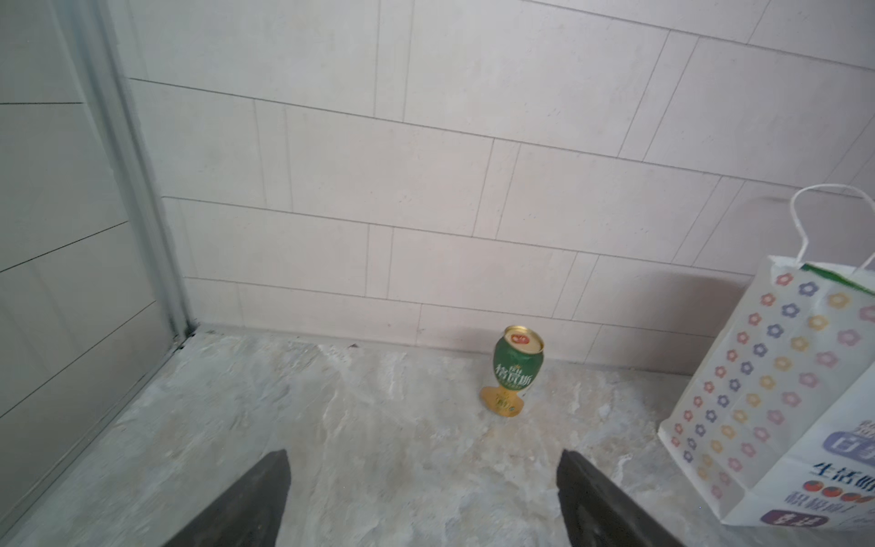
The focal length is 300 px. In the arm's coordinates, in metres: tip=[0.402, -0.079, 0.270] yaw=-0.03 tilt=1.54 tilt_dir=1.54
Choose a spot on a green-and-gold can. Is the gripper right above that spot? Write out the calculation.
Green-and-gold can: at (516, 369)
Going straight down, the gripper lands: below the picture
Gap right in the picture ≈ 0.151 m
Gap up in the picture ≈ 0.245 m
Picture right, in the arm's axes = (cos(yaw), sin(yaw)) = (cos(-0.03), sin(-0.03)) = (1.000, -0.030)
Picture up, in the arm's axes = (-sin(yaw), cos(yaw)) = (0.030, 1.000)
Move = gap right × picture right + gap up × picture up = 0.151 × (1.000, -0.030) + 0.245 × (0.030, 1.000) = (0.158, 0.240) m
New position = tip + move = (0.402, -0.079) + (0.158, 0.240) = (0.560, 0.161) m
Distance to move = √(0.158² + 0.240²) = 0.287 m
Lined up (within 0.02 m)? 0.287 ≥ 0.02, so no
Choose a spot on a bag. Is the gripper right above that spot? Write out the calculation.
Bag: at (776, 393)
Going straight down, the gripper lands: below the picture
Gap right in the picture ≈ 0.391 m
Gap up in the picture ≈ 0.171 m
Picture right, in the arm's axes = (cos(yaw), sin(yaw)) = (cos(-0.03), sin(-0.03)) = (1.000, -0.030)
Picture up, in the arm's axes = (-sin(yaw), cos(yaw)) = (0.030, 1.000)
Move = gap right × picture right + gap up × picture up = 0.391 × (1.000, -0.030) + 0.171 × (0.030, 1.000) = (0.396, 0.159) m
New position = tip + move = (0.402, -0.079) + (0.396, 0.159) = (0.798, 0.080) m
Distance to move = √(0.396² + 0.159²) = 0.427 m
Lined up (within 0.02 m)? 0.427 ≥ 0.02, so no
